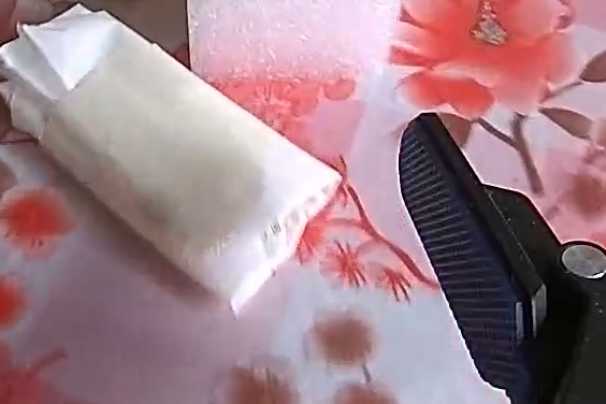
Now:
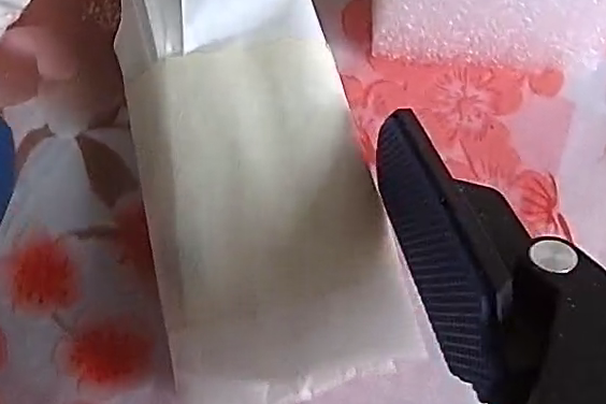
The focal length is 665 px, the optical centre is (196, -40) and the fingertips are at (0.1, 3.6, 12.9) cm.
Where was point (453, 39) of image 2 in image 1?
[251, 61]
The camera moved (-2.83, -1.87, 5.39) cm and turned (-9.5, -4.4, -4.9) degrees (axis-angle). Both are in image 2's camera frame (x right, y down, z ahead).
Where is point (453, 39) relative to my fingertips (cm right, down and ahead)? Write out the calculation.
Match in image 1: (251, 61)
Lens distortion: too large to triangulate
Depth: about 14.1 cm
Right of the camera: about 5.8 cm
Down from the camera: about 1.8 cm
Offset = (right, down, depth) - fingertips = (5.8, 1.8, 14.1) - (0.1, 3.6, 12.9) = (5.7, -1.8, 1.2) cm
Would closing now pinch that exact spot? no
